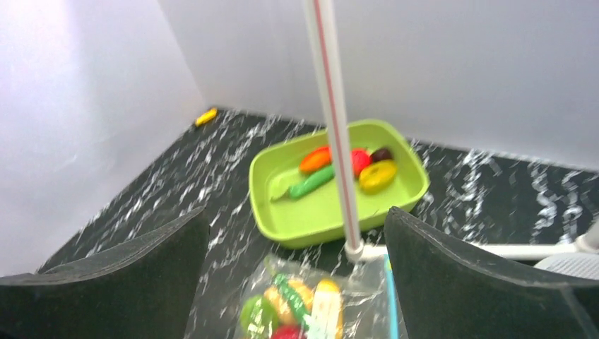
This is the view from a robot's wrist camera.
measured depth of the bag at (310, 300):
47 cm.
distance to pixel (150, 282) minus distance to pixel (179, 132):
-94 cm.
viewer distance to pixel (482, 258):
8 cm.
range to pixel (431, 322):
10 cm.
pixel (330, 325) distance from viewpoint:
43 cm.
